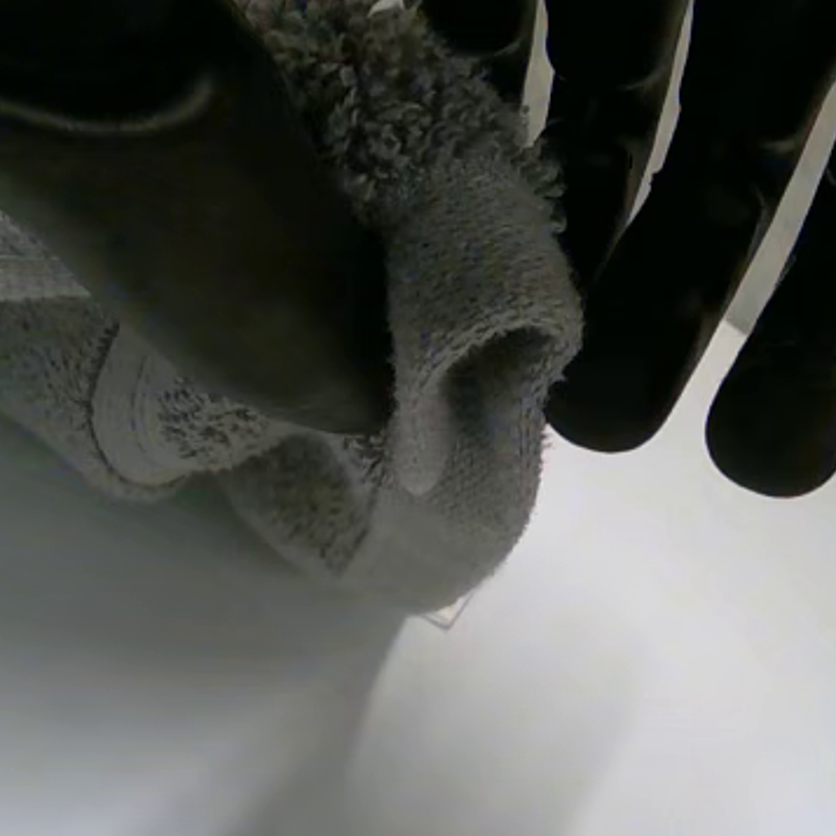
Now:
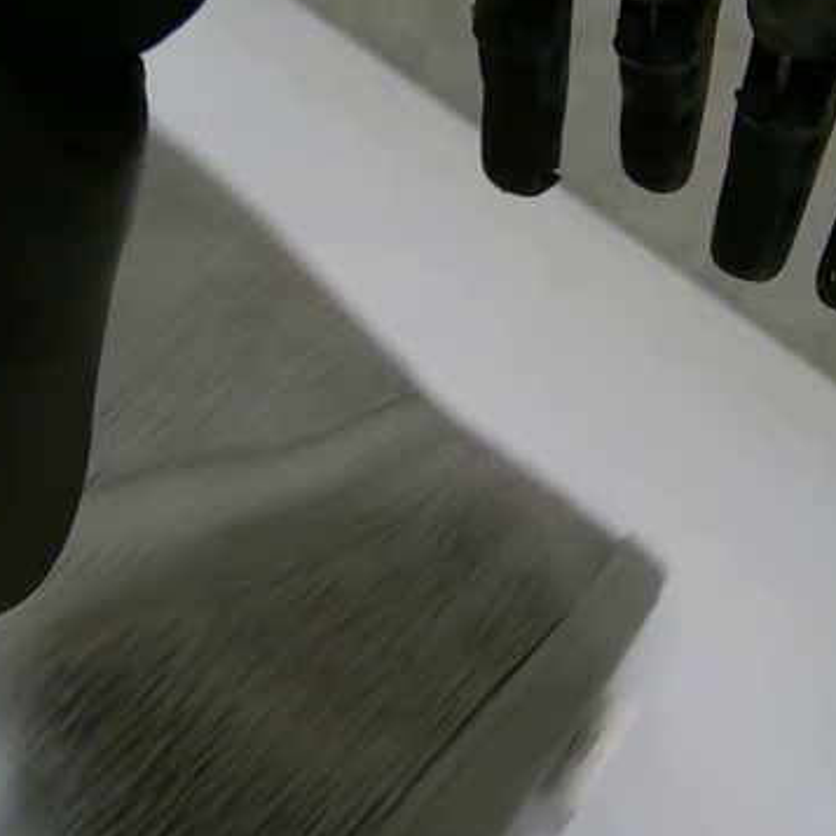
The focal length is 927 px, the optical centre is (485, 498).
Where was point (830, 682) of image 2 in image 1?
[785, 674]
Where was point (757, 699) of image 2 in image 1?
[717, 682]
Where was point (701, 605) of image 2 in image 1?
[682, 608]
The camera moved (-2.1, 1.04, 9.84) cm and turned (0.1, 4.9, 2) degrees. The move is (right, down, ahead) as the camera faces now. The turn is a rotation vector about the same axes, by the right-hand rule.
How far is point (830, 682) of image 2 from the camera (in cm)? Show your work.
In image 1: (785, 674)
Lens distortion: small
Corrected for the turn = (785, 674) rotated by (-0.1, -4.9, -2) degrees = (705, 663)
Parallax in x = 705 - 830 = -125 px
Pixels from centre = 705 - 485 = 220 px
Depth = (focal length × move right - pixels from centre × move ahead) / parallax = (927 × (-2.1) - 220 × 9.84) / (-125) = (-1946.7 - 2164.8) / (-125) = -4111.5 / (-125) = 32.9 cm
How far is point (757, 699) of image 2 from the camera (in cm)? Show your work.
In image 1: (717, 682)
Lens distortion: small
Corrected for the turn = (717, 682) rotated by (-0.1, -4.9, -2) degrees = (641, 674)
Parallax in x = 641 - 757 = -116 px
Pixels from centre = 641 - 485 = 156 px
Depth = (focal length × move right - pixels from centre × move ahead) / parallax = (927 × (-2.1) - 156 × 9.84) / (-116) = (-1946.7 - 1535.04) / (-116) = -3481.74 / (-116) = 30.0 cm
